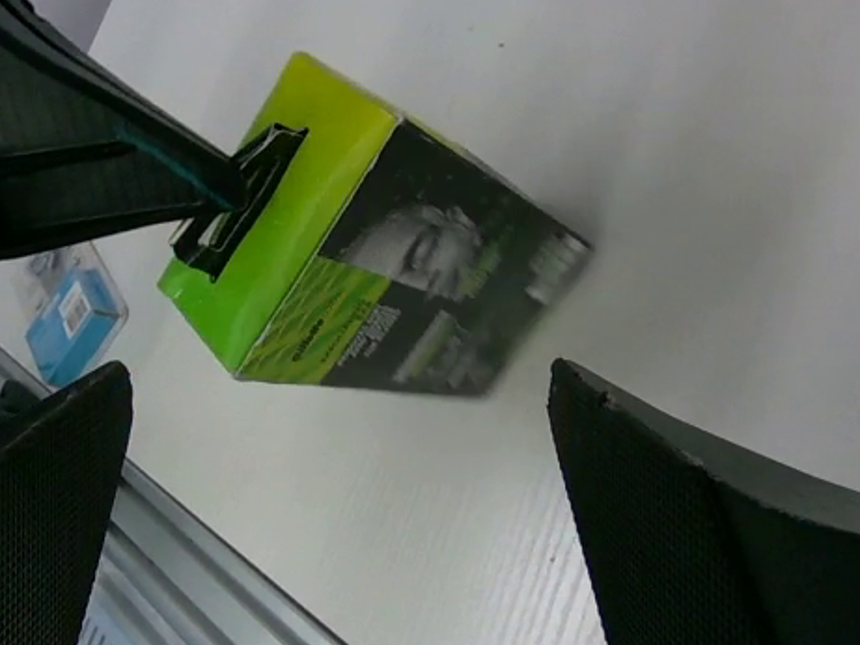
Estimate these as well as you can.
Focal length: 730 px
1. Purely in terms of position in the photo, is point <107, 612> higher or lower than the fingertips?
lower
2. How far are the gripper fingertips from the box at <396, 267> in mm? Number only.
107
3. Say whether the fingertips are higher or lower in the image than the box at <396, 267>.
lower
